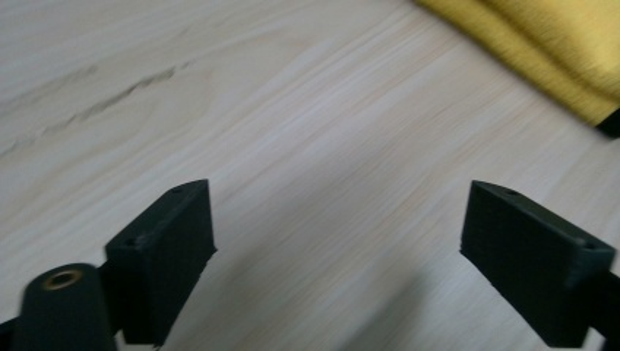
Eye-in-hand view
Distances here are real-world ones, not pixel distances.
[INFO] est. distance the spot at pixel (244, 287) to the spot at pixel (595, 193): 15.1 cm
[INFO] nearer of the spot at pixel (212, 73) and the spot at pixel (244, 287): the spot at pixel (244, 287)
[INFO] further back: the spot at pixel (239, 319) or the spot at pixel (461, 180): the spot at pixel (461, 180)
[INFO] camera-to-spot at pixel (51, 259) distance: 11.2 cm
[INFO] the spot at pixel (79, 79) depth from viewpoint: 15.1 cm
